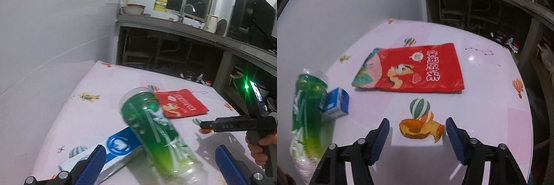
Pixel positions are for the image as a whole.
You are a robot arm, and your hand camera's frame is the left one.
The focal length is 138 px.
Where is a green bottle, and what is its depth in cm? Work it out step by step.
Location: (159, 137)
Opposite edges: (153, 165), (188, 146)
Span in the image = sqrt((188 - 153)^2 + (165 - 146)^2) = 40 px
Physical span ≈ 5.3 cm
Distance = focal length * physical span / span in the image = 138 * 5.3 / 40 = 18.3 cm
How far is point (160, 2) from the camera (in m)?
1.273
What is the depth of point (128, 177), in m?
0.195
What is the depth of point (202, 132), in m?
0.331
